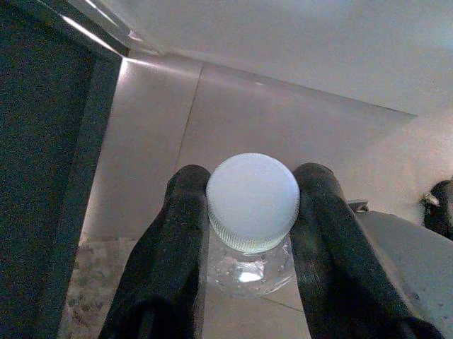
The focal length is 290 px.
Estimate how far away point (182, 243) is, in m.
0.063
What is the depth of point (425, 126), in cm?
58.6
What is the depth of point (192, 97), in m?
0.661
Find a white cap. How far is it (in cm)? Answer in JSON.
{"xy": [252, 190], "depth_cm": 8.5}
